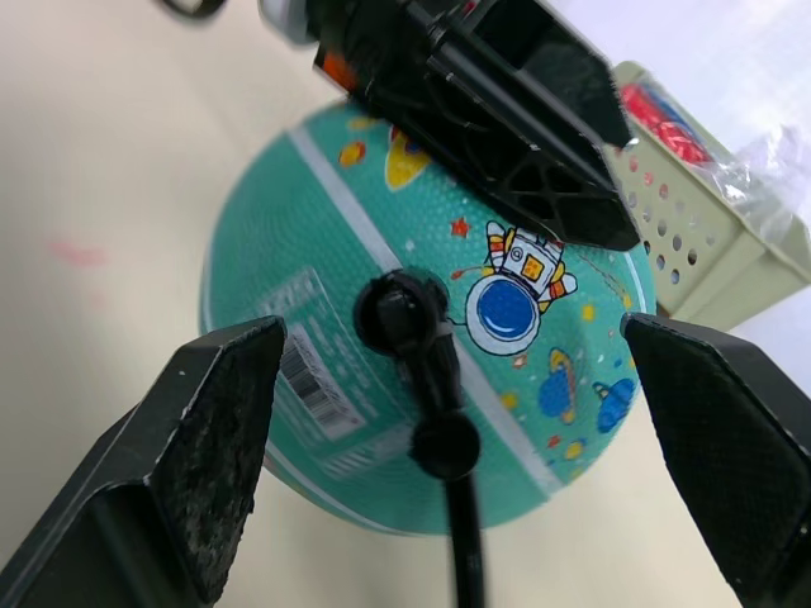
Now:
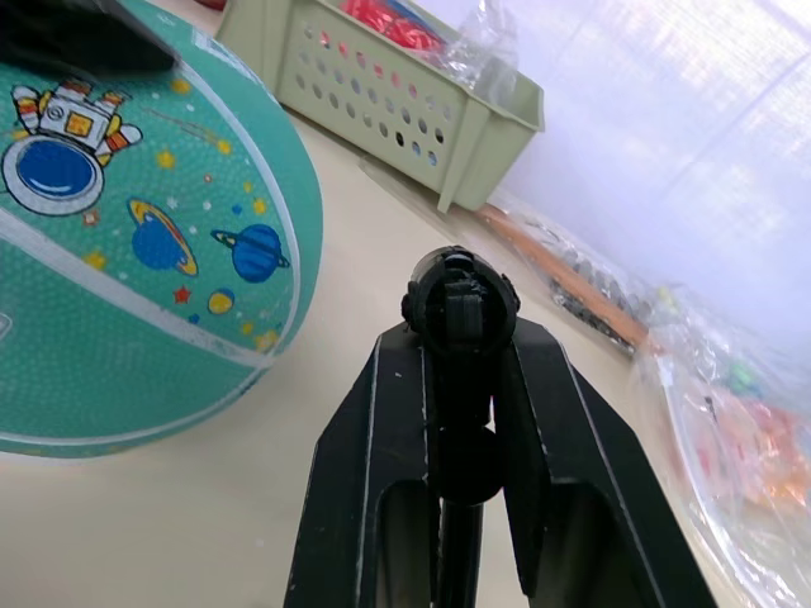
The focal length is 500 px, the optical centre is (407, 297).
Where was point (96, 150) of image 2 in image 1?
[540, 295]
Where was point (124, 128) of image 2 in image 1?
[565, 277]
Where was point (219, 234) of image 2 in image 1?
[598, 387]
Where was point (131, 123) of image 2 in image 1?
[571, 272]
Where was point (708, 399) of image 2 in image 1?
out of view
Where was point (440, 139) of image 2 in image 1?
[691, 261]
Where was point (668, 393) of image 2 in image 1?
out of view
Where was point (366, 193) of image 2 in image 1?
hidden
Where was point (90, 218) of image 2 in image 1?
[519, 361]
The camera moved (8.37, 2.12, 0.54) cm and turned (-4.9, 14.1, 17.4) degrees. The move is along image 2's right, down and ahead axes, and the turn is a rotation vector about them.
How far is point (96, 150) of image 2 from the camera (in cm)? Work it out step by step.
In image 1: (540, 295)
Lens distortion: small
Without the rotation = (540, 295) rotated by (4.9, -14.1, -17.4) degrees = (403, 233)
Parallax in x = 403 - 96 = 307 px
Pixels from centre = 403 - 407 = -4 px
Depth = (focal length * move right - pixels from centre * move ahead) / parallax = (500 * 8.37 - (-4) * 0.54) / 307 = (4185 - (-2.16)) / 307 = 4187.16 / 307 = 13.6 cm
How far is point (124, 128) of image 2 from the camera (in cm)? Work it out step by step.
In image 1: (565, 277)
Lens distortion: small
Without the rotation = (565, 277) rotated by (4.9, -14.1, -17.4) degrees = (421, 209)
Parallax in x = 421 - 124 = 297 px
Pixels from centre = 421 - 407 = 14 px
Depth = (focal length * move right - pixels from centre * move ahead) / parallax = (500 * 8.37 - 14 * 0.54) / 297 = (4185 - 7.56) / 297 = 4177.44 / 297 = 14.1 cm
